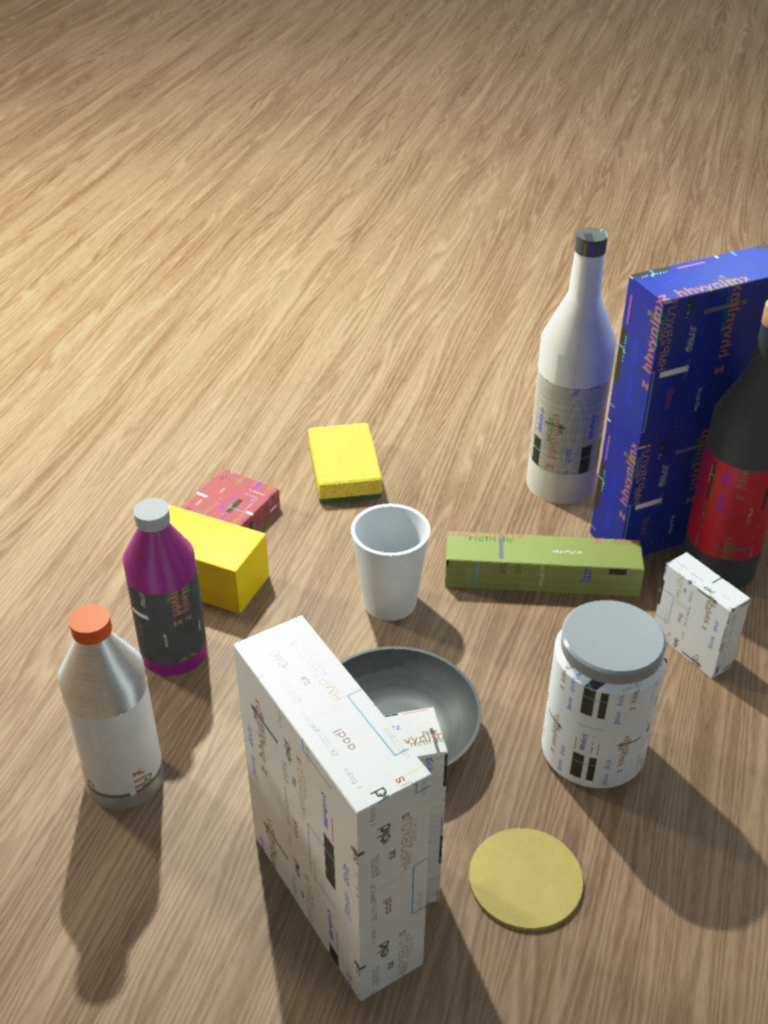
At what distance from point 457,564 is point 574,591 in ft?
0.40

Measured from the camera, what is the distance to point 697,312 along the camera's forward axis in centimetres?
101.6

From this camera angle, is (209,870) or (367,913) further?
(209,870)

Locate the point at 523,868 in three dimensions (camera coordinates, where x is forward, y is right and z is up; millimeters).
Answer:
(906, 110, -280)

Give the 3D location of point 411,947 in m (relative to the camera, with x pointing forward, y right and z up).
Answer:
(0.822, 0.020, -0.310)

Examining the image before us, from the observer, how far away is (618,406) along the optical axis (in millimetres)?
1105

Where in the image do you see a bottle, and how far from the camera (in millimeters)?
(110, 712), 878 millimeters

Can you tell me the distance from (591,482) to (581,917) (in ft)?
1.70

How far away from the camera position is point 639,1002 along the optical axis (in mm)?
826

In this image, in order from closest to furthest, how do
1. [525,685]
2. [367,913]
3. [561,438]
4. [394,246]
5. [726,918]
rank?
1. [367,913]
2. [726,918]
3. [525,685]
4. [561,438]
5. [394,246]

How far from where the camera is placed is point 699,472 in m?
1.15

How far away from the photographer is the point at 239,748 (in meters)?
1.00

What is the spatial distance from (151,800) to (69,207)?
1.18 metres

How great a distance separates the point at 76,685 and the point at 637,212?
1.30m

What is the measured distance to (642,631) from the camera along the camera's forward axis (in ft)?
2.99

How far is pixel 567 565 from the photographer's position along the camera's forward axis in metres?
1.13

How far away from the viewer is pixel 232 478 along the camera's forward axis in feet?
4.11

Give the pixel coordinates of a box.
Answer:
(336, 803)

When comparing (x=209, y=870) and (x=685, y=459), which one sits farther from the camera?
(x=685, y=459)
